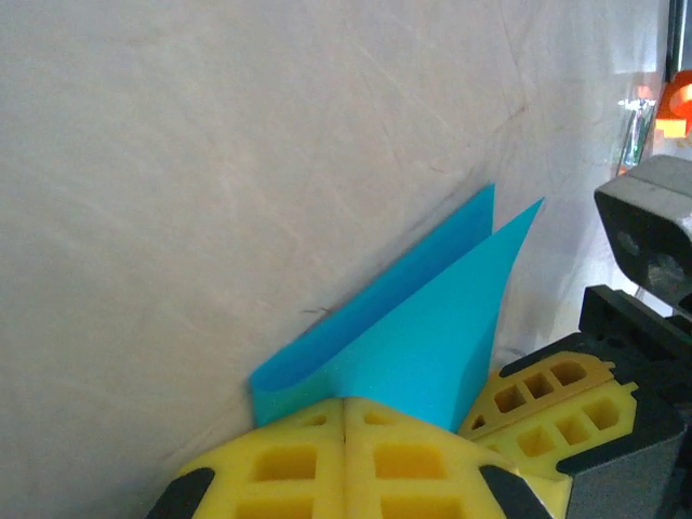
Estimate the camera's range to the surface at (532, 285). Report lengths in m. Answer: around 0.186 metres
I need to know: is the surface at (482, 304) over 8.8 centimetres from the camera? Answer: yes
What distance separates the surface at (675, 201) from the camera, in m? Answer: around 0.119 metres
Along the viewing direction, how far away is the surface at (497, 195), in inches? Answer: around 5.3 inches
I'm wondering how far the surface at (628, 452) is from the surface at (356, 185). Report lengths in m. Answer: around 0.116 metres
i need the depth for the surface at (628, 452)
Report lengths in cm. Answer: around 12.4 centimetres
